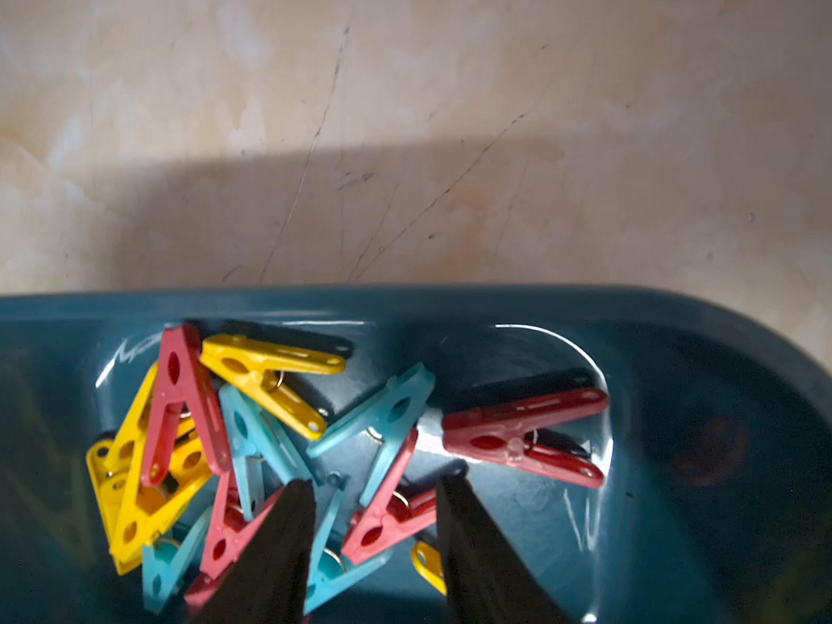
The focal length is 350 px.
required lateral move for the teal pin at (335, 590):
left
the teal pin at (335, 590) up/down from approach axis (gripper frame):
down by 7.2 centimetres
gripper advance needed to reach the red pin at (387, 518):
2.4 centimetres
axial distance tip to the teal pin at (335, 590):
1.7 centimetres
left-right and up-down from the gripper's centerline to the red pin at (387, 518):
right by 0.6 centimetres and down by 4.0 centimetres
